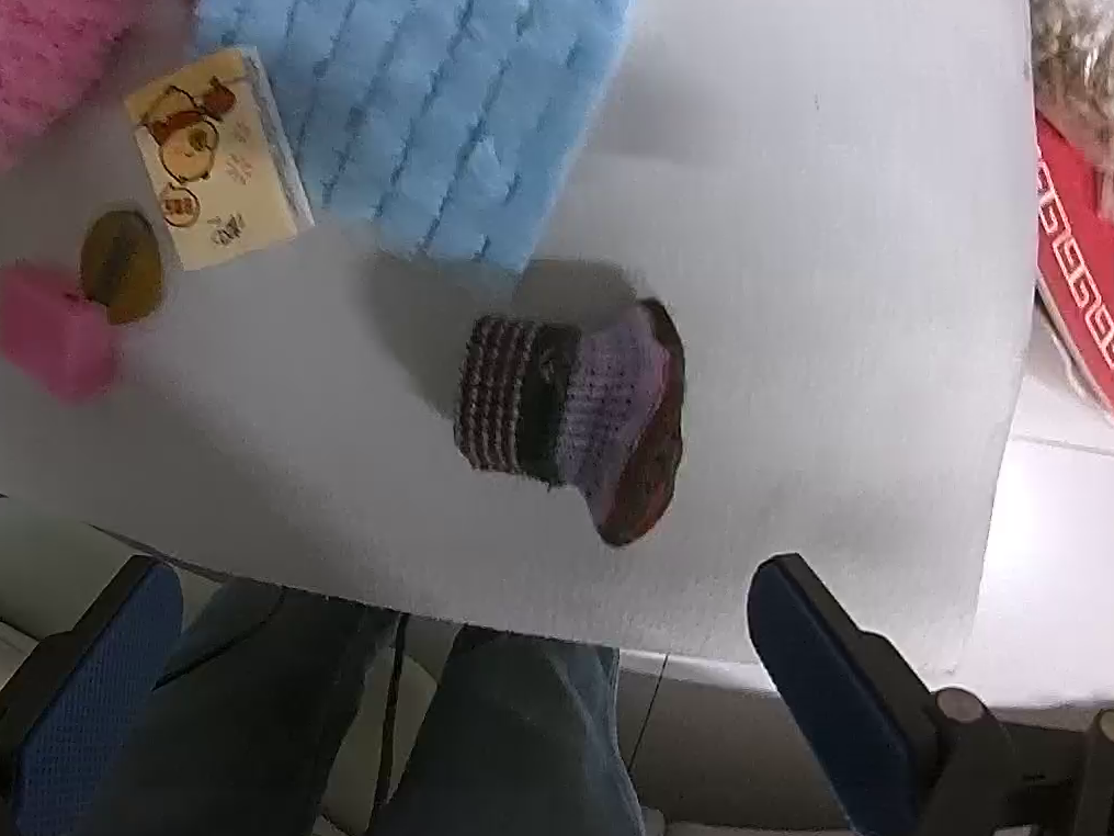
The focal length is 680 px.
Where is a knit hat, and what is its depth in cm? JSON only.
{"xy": [561, 405], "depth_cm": 18.8}
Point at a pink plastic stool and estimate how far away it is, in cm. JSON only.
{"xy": [49, 330], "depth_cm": 25.5}
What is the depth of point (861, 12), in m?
0.179
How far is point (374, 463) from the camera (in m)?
0.255
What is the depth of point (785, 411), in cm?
21.3
